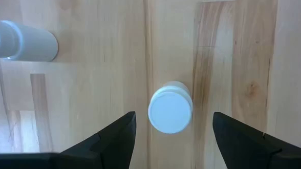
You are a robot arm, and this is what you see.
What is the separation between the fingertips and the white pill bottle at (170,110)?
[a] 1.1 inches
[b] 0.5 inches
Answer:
[a] 1.1 inches
